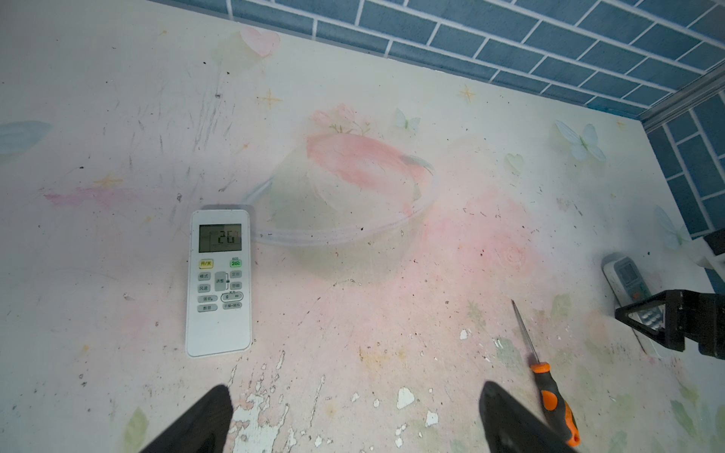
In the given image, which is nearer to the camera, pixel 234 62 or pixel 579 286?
pixel 234 62

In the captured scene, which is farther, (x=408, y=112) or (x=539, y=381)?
(x=408, y=112)

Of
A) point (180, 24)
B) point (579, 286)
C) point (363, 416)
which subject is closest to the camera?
point (363, 416)

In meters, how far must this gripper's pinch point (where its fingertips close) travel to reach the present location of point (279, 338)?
0.18

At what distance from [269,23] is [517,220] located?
1.556 ft

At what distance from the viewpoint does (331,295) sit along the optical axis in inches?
11.00

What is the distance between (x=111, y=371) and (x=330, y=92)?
0.38 m

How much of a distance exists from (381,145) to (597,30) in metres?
0.41

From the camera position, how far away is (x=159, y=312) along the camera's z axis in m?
0.23

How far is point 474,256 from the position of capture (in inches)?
13.49

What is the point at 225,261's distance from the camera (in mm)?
248

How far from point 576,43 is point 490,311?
464 millimetres

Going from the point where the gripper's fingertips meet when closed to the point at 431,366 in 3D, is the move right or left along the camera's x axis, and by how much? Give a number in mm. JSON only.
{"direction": "right", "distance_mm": 90}

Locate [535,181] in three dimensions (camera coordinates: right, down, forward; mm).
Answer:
(301, -101, 417)

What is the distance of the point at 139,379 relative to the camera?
0.714 ft

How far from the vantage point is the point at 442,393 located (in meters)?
0.28

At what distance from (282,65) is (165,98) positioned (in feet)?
0.50

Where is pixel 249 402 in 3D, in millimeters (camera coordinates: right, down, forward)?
(-94, 132, 233)

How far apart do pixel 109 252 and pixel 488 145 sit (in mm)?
509

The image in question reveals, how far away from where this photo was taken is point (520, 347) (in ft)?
1.05

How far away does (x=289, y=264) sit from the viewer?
278 mm

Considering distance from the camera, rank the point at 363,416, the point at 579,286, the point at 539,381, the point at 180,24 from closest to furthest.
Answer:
the point at 363,416 → the point at 539,381 → the point at 180,24 → the point at 579,286

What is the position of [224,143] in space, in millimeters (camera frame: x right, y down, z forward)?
(-151, -115, 299)

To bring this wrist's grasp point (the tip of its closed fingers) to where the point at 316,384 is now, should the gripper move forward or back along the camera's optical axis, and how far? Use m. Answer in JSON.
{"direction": "forward", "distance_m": 0.157}

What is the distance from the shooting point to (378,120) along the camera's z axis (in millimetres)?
369

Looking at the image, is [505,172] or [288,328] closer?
[288,328]

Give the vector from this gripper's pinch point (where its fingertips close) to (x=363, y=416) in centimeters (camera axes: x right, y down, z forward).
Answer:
(1.2, 10.7, 15.9)
